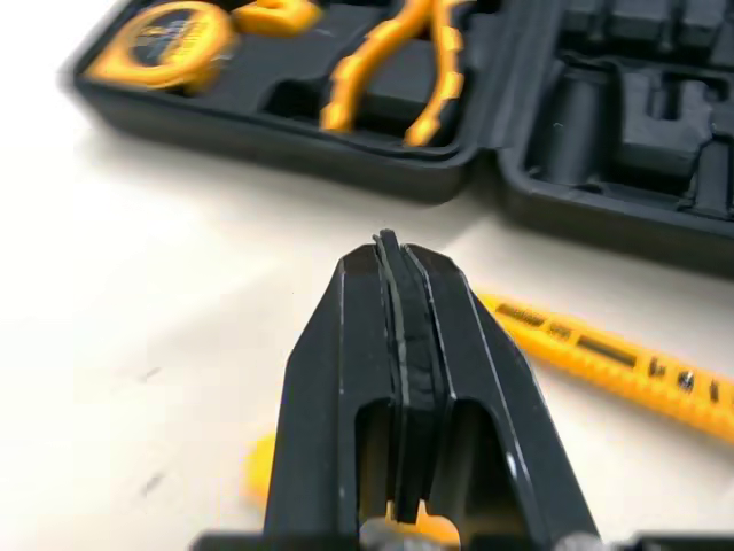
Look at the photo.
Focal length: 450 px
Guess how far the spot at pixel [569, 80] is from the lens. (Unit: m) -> Looks like 0.196 metres.
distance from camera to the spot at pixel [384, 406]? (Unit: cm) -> I'd say 5.7 centimetres.
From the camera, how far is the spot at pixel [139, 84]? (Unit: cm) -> Looks like 19.7 centimetres.
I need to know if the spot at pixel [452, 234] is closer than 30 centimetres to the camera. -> yes
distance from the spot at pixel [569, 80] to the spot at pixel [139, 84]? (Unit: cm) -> Roughly 19.0 centimetres.
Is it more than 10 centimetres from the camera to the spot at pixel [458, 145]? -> yes
